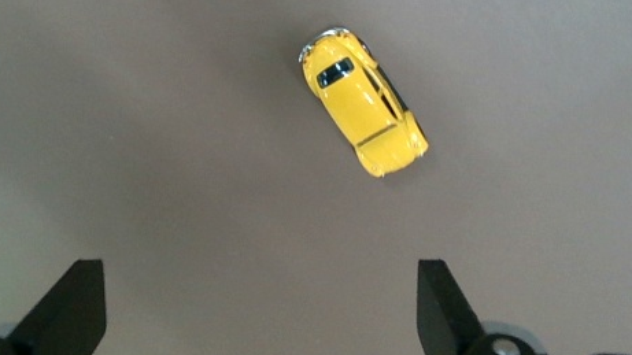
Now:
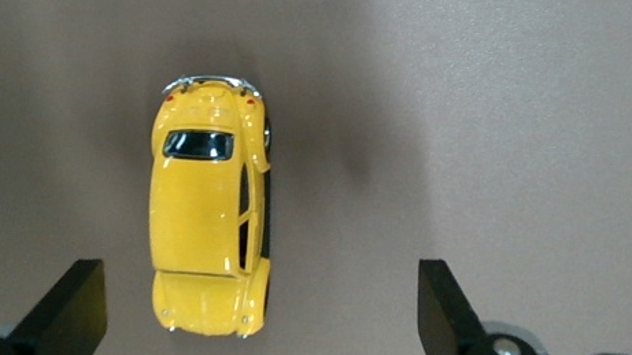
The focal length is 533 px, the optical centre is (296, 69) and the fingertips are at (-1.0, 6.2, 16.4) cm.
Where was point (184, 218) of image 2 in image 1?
[350, 112]
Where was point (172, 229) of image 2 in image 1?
[348, 121]
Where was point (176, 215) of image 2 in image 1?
[346, 113]
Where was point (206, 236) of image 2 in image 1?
[367, 113]
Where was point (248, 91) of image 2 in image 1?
[340, 32]
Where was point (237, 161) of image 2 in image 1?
[358, 68]
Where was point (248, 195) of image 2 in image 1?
[375, 81]
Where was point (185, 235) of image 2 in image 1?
[357, 119]
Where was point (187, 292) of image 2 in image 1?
[378, 149]
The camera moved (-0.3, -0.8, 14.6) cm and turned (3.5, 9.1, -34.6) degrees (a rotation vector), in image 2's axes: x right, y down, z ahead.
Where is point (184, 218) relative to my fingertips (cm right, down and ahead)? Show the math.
In image 1: (350, 112)
Lens distortion: small
Without the rotation = (350, 112) rotated by (-3.5, -9.1, 34.6) degrees = (226, 141)
Disparity in y = 141 - 218 = -77 px
Pixels from centre = 141 - 69 = 72 px
Depth = (focal length × move down - pixels from centre × move ahead) / disparity = (533 × (-0.8) - 72 × 14.6) / (-77) = (-426.4 - 1051.2) / (-77) = -1477.6 / (-77) = 19.2 cm
Right of the camera = (x - centre x) × depth / focal length = (184 - 296) × 19.2 / 533 = -4.0 cm
Down from the camera = (y - centre y) × depth / focal length = (218 - 69) × 19.2 / 533 = 5.4 cm
Offset = (right, down, depth) - fingertips = (-4.0, 5.4, 19.2) - (-1.0, 6.2, 16.4) = (-3.0, -0.8, 2.8) cm
Is that point where the fingertips would close? no
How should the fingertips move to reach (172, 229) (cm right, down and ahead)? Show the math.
In image 1: (348, 121)
Lens distortion: small
Without the rotation = (348, 121) rotated by (-3.5, -9.1, 34.6) degrees = (219, 148)
Disparity in y = 148 - 229 = -81 px
Pixels from centre = 148 - 69 = 79 px
Depth = (focal length × move down - pixels from centre × move ahead) / disparity = (533 × (-0.8) - 79 × 14.6) / (-81) = (-426.4 - 1153.4) / (-81) = -1579.8 / (-81) = 19.5 cm
Right of the camera = (x - centre x) × depth / focal length = (172 - 296) × 19.5 / 533 = -4.5 cm
Down from the camera = (y - centre y) × depth / focal length = (229 - 69) × 19.5 / 533 = 5.9 cm
Offset = (right, down, depth) - fingertips = (-4.5, 5.9, 19.5) - (-1.0, 6.2, 16.4) = (-3.5, -0.3, 3.1) cm
Is that point where the fingertips would close? no
